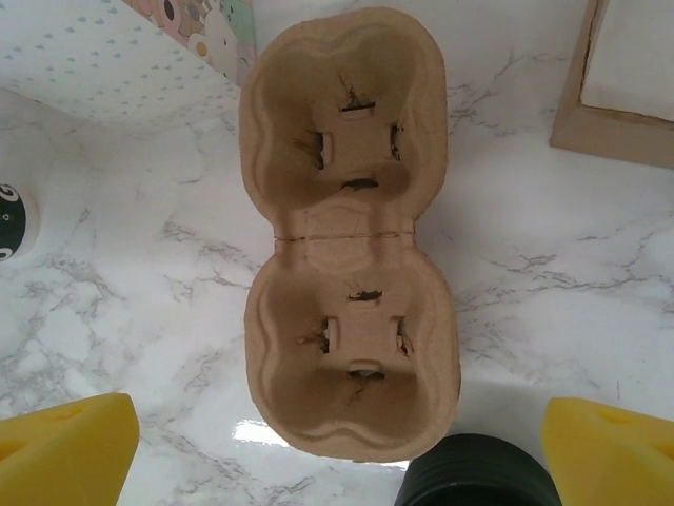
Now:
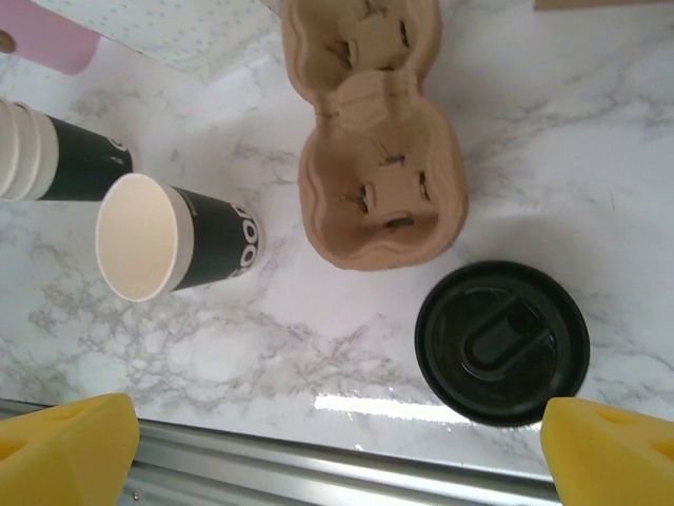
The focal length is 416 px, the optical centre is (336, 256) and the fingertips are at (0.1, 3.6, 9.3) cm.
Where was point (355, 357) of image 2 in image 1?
out of view
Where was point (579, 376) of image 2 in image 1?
out of view
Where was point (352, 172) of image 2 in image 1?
[313, 302]
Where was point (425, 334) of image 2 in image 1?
out of view
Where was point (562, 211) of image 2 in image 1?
[560, 390]
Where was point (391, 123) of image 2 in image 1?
[373, 270]
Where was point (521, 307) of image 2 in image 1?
out of view
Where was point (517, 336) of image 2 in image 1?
out of view
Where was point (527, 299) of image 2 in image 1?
out of view
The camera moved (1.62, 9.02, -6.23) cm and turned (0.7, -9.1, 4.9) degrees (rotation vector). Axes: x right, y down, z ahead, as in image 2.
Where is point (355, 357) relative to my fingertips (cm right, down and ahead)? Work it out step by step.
Same point in image 1: out of view, so can't triangulate
Depth by eye ~ 32.8 cm
Right of the camera = (x - centre x) * depth / focal length = (355 - 336) * 32.8 / 416 = 1.5 cm
Down from the camera = (y - centre y) * depth / focal length = (357 - 256) * 32.8 / 416 = 8.0 cm
Offset = (right, down, depth) - fingertips = (1.5, 8.0, 32.8) - (0.1, 3.6, 9.3) = (1.4, 4.4, 23.5) cm
If I closed now, would that point be between the fingertips? no
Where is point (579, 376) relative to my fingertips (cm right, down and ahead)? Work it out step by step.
Same point in image 1: out of view, so can't triangulate
Depth by eye ~ 20.1 cm
Right of the camera ~ 11.9 cm
Down from the camera ~ 5.9 cm
Offset = (right, down, depth) - fingertips = (11.9, 5.9, 20.1) - (0.1, 3.6, 9.3) = (11.8, 2.3, 10.8) cm
If I closed now, would that point be between the fingertips? no
